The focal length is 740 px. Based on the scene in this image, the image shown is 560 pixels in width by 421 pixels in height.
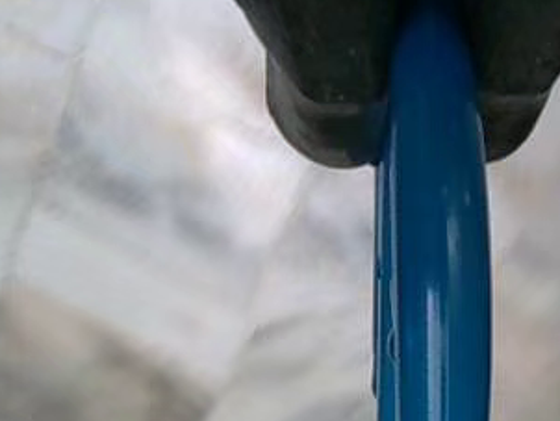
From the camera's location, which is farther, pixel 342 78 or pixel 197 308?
pixel 197 308

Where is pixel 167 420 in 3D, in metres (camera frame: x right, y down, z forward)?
(-0.163, 0.311, 1.125)

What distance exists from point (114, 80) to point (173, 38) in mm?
91

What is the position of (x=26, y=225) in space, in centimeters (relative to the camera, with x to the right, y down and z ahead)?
(-32.1, 1.8, 99.8)

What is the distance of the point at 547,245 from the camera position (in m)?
0.923

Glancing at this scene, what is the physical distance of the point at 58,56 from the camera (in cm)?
88.3

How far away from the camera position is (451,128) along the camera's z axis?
0.066 m

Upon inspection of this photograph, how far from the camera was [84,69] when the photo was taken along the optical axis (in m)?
0.886

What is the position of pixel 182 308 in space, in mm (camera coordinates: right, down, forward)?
(-129, 133, 1029)

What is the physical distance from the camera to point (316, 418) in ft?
3.591

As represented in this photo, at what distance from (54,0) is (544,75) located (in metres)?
0.843

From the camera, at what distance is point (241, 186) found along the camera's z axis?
925 millimetres

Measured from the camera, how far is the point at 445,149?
0.216 ft

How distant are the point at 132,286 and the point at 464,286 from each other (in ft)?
3.220

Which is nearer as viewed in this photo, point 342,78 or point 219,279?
point 342,78

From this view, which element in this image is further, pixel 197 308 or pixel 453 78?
pixel 197 308

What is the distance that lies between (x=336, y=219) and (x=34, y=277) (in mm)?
416

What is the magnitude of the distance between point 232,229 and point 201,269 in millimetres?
78

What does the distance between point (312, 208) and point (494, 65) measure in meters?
0.858

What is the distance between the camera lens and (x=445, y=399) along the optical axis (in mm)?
66

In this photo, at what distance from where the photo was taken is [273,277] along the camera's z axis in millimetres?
988
